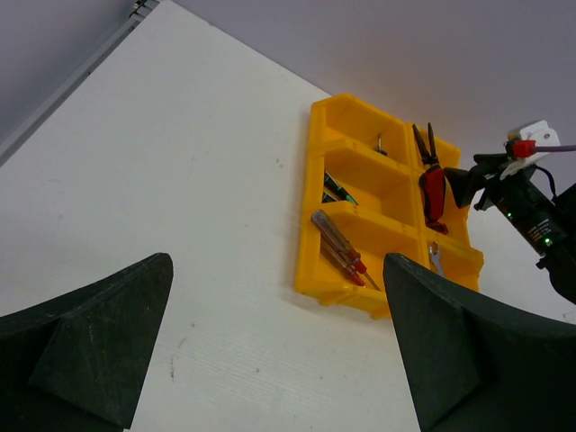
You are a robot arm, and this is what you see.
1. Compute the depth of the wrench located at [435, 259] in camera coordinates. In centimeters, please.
52.2
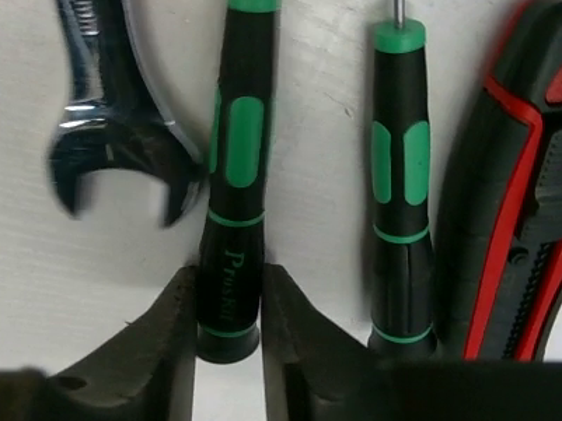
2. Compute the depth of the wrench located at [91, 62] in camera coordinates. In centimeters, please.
10.3
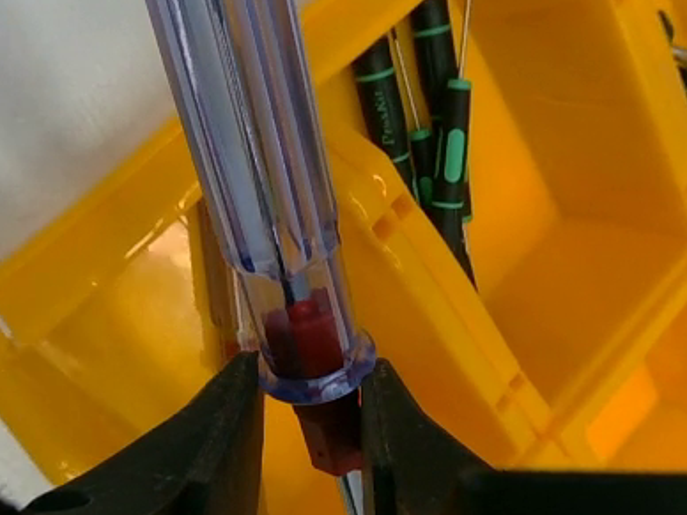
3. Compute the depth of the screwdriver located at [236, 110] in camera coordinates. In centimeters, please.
11.2
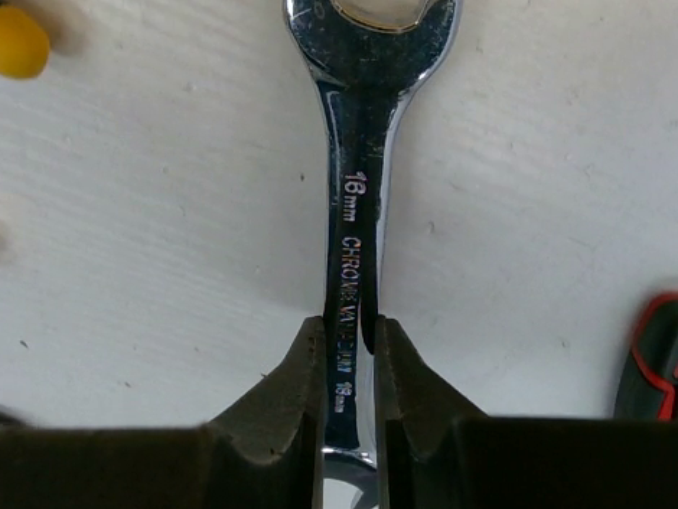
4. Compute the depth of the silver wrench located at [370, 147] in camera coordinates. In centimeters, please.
11.8
